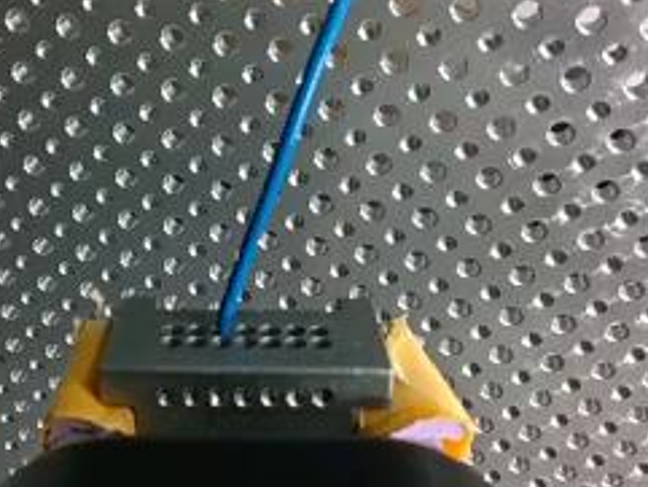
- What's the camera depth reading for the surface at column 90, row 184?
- Roughly 32.6 centimetres
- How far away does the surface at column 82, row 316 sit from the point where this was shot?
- Roughly 36.4 centimetres
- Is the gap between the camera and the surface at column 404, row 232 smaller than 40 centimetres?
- Yep
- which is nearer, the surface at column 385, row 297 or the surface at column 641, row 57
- The surface at column 641, row 57
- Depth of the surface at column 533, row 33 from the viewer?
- Roughly 27.8 centimetres
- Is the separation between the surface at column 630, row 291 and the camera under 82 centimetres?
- Yep
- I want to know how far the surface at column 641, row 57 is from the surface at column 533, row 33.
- Roughly 3.5 centimetres
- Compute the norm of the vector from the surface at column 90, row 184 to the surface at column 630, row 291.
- Roughly 21.8 centimetres
